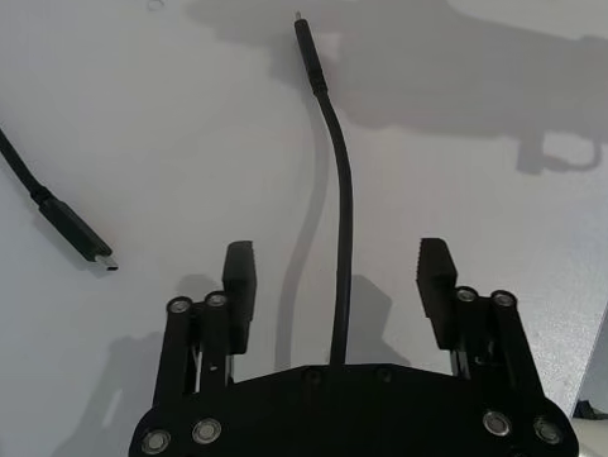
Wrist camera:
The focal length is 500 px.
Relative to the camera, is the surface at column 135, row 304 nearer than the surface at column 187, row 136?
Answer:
yep
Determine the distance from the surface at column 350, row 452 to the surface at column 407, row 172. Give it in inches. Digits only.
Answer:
5.2
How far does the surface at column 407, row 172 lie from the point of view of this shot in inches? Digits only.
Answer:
8.1
